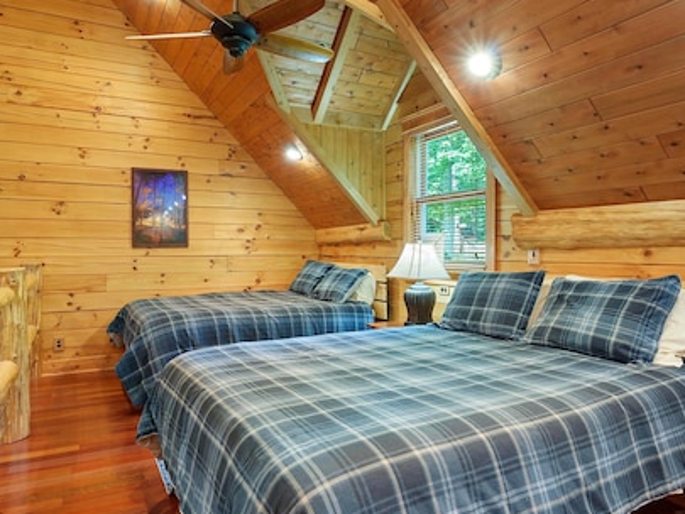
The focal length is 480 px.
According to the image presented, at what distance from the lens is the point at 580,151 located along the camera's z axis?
2406mm

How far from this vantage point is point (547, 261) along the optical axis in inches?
115

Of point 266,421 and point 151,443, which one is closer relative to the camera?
point 266,421

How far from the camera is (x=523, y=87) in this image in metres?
2.32

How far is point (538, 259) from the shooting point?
9.76ft

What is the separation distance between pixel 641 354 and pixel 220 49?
345 centimetres

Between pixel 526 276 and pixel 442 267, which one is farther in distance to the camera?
pixel 442 267

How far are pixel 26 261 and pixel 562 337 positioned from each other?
165 inches

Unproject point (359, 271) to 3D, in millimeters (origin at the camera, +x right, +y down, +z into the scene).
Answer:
(137, 120, 4089)

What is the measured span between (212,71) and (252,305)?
6.81ft

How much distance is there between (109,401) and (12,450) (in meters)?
0.88

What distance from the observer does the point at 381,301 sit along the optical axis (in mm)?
4301

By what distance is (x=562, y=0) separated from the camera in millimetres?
1906

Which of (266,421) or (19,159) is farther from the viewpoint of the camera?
(19,159)

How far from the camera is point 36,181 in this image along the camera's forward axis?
4.12 meters

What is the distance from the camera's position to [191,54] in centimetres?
417

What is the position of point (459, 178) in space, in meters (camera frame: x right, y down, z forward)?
(0.87, -0.59, 3.65)

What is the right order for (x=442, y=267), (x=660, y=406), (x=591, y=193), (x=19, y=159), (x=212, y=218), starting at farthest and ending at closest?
1. (x=212, y=218)
2. (x=19, y=159)
3. (x=442, y=267)
4. (x=591, y=193)
5. (x=660, y=406)

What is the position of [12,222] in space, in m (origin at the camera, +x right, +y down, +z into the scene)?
(-2.84, -0.30, 4.04)

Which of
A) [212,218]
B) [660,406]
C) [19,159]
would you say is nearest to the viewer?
[660,406]

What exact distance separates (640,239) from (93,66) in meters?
4.50

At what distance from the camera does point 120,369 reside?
10.5 feet

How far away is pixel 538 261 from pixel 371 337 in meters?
1.17
